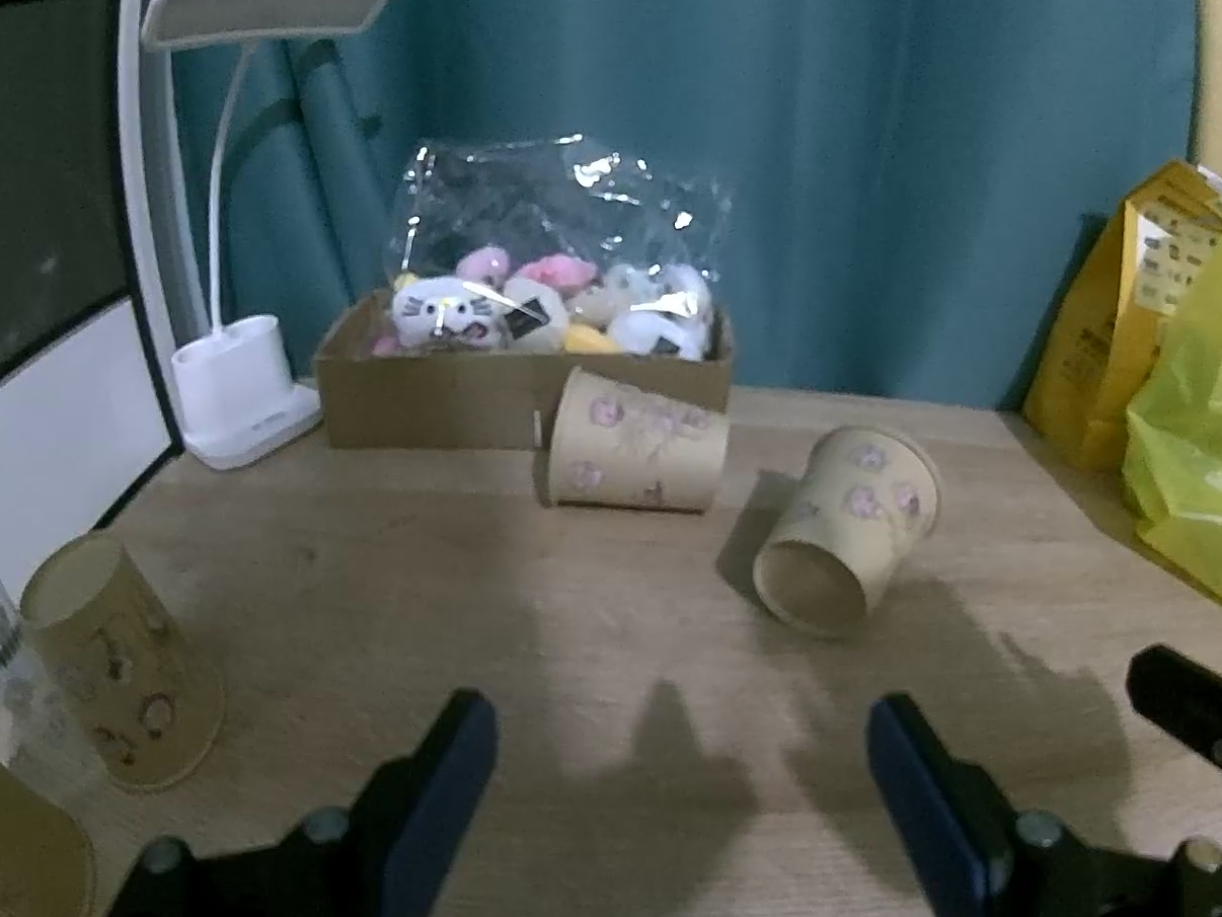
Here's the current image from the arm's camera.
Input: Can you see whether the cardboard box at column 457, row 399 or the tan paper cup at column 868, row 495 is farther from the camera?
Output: The cardboard box
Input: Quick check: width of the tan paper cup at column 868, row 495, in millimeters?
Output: 52 millimeters
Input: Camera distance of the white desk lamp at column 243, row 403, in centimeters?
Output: 35.3 centimeters
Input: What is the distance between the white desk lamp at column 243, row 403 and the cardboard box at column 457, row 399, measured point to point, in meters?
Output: 0.178 meters
